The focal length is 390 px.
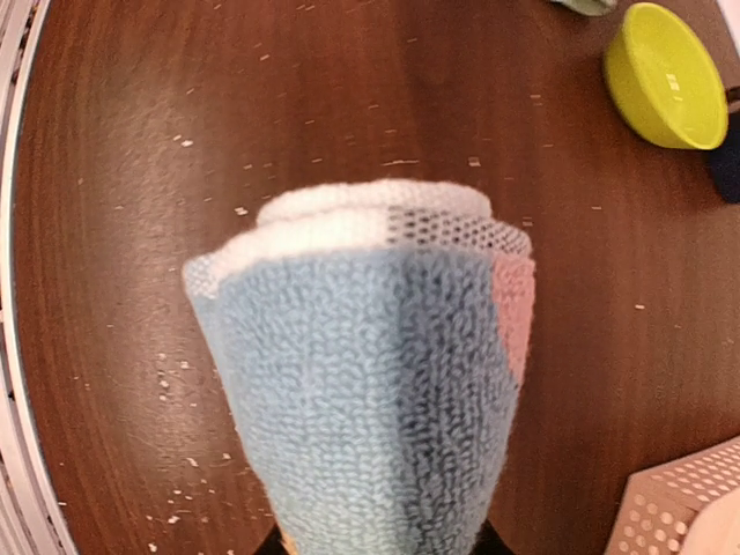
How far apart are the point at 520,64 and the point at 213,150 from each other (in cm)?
19.9

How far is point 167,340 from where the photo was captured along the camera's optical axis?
0.611 ft

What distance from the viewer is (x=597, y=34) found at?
23.5 centimetres

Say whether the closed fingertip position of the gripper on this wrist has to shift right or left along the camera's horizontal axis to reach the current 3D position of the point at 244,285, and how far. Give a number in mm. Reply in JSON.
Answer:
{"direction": "left", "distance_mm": 21}

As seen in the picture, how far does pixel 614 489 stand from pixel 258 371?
0.310 metres

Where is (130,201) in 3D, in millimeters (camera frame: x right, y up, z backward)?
(-134, 40, -183)

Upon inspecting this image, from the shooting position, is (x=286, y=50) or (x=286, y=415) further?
(x=286, y=50)

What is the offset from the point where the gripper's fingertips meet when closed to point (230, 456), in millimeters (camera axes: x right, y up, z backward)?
(-82, -45, -99)

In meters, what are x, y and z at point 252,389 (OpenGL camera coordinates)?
(-0.019, -0.018, -0.057)

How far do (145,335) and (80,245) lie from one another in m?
0.066

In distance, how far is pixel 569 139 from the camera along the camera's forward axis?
226 mm

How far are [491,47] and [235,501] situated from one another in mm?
320

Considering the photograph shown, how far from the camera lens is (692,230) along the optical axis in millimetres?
248

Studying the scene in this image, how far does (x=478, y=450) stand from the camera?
0.056 m

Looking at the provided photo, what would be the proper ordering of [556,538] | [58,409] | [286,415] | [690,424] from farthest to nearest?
[690,424], [556,538], [58,409], [286,415]

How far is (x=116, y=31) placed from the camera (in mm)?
179

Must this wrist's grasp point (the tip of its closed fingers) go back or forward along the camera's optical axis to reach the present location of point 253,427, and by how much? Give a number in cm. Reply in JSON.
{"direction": "back", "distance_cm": 3.3}

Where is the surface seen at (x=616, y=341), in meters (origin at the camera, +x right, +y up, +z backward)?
(0.165, -0.046, -0.231)

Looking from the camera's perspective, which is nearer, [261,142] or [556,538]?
[261,142]

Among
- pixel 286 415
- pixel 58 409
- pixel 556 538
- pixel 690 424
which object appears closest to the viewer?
pixel 286 415

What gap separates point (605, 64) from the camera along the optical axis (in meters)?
0.218

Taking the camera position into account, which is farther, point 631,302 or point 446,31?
point 631,302

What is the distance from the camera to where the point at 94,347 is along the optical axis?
178 millimetres

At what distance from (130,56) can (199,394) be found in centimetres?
20.6

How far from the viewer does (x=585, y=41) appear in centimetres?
23.2

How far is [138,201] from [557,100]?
266 millimetres

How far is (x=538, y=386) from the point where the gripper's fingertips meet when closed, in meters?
0.162
